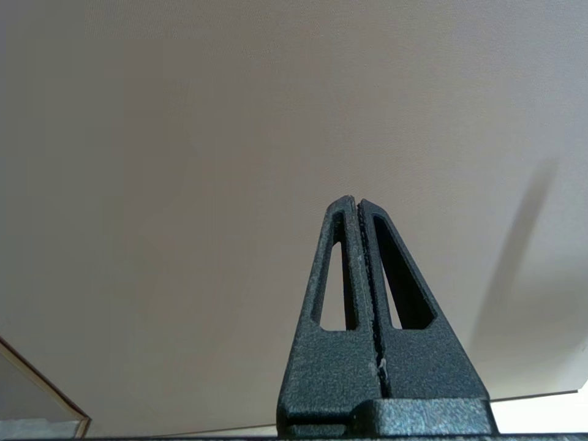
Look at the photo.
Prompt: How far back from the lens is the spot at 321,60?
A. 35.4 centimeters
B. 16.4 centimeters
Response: A

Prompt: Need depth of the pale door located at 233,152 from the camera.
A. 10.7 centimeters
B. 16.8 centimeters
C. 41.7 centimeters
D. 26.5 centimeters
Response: C

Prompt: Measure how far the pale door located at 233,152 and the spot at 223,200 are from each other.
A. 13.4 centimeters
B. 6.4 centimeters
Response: B

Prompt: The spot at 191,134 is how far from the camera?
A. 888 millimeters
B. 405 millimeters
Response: B

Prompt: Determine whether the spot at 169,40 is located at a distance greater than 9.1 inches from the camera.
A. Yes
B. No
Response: A

